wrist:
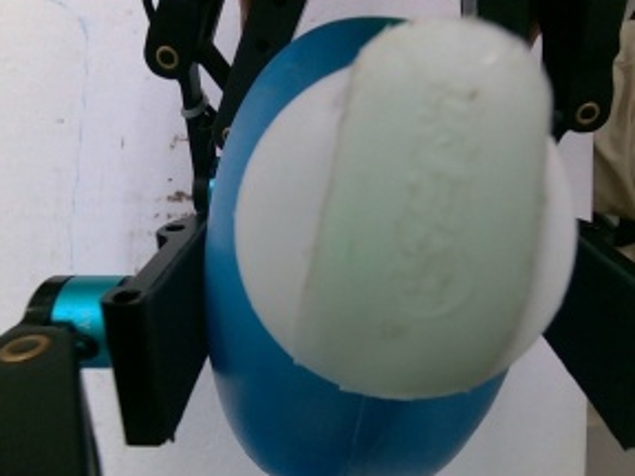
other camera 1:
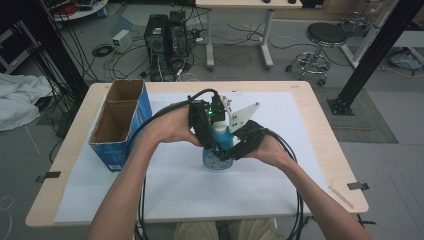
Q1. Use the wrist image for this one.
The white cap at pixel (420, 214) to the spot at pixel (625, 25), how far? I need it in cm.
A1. 46.6 cm

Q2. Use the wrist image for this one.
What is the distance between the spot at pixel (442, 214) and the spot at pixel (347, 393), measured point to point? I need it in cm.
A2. 3.9 cm

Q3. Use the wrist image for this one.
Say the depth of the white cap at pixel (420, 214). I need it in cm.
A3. 6.0 cm

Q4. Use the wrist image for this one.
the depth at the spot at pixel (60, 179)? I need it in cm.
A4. 28.3 cm

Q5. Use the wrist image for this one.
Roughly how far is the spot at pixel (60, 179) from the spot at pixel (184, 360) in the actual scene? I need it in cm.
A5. 23.8 cm

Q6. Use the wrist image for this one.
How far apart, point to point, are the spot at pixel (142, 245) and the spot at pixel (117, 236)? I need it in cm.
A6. 1.5 cm

